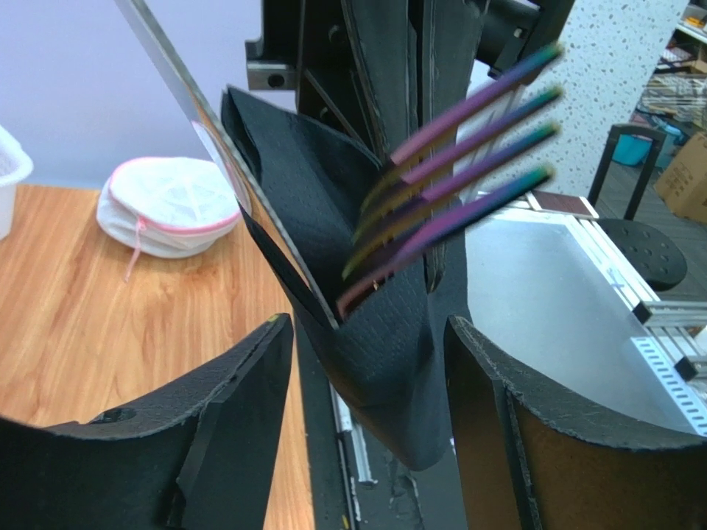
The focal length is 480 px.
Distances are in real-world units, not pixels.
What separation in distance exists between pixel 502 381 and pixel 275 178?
2.46 inches

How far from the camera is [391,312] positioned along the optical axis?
0.124 meters

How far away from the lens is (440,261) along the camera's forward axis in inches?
5.56

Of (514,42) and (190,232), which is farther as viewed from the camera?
(190,232)

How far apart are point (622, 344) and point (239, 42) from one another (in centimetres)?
69.7

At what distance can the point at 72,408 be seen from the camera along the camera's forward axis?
0.456 m

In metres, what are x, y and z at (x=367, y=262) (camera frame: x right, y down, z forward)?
(0.003, -0.001, 0.109)

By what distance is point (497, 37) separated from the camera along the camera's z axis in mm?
427

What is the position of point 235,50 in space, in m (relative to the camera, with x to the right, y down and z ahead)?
(-0.162, -0.295, 0.661)

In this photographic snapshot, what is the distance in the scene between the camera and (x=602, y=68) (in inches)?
89.30

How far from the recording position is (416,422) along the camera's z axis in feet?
0.495

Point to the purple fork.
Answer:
(456, 155)

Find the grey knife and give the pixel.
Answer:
[179, 78]

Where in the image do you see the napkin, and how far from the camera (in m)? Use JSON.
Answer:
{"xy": [389, 343], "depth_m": 0.126}

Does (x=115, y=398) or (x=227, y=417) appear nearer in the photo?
(x=227, y=417)

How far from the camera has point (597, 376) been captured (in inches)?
24.82

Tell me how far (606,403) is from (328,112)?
59.3 centimetres

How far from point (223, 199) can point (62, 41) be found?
0.927ft

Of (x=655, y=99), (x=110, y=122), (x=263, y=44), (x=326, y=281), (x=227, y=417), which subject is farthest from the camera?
(x=655, y=99)

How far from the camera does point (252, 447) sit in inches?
4.01
